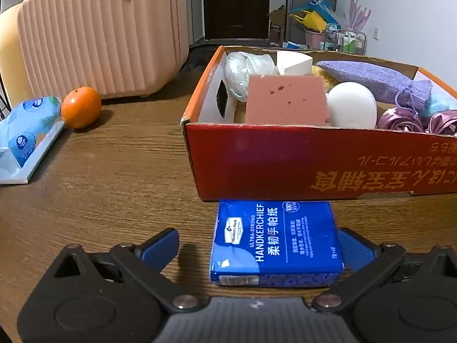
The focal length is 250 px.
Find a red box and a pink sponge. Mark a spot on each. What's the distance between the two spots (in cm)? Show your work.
Red box: pixel (236, 161), depth ≈ 16.2 cm
Pink sponge: pixel (278, 100), depth ≈ 20.2 cm
Gap across the image ≈ 6.2 cm
Depth gap = 20.2 - 16.2 = 4.0 cm
Distance = √(gap across the image² + depth gap²) = √(6.2² + 4.0²) = 7.4 cm
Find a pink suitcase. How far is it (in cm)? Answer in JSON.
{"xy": [106, 27], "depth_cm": 25.0}
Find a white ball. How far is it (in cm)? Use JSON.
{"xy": [351, 103], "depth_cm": 23.0}
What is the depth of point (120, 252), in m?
0.084
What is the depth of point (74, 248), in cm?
7.7
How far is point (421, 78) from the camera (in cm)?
31.7
